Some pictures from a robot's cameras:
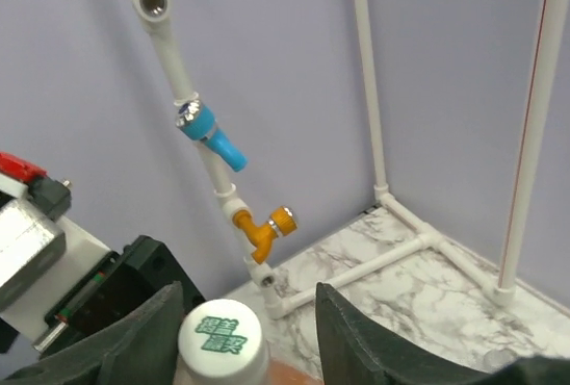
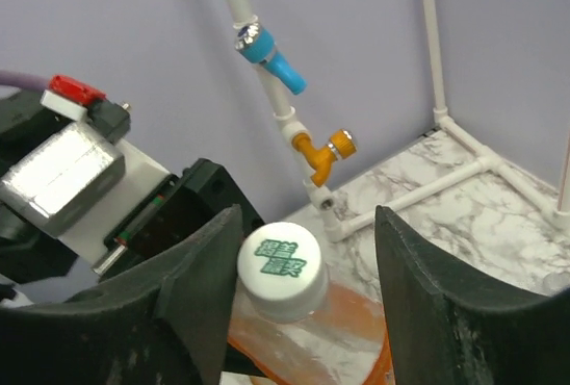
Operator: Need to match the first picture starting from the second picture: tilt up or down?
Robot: up
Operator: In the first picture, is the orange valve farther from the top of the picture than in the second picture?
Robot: yes
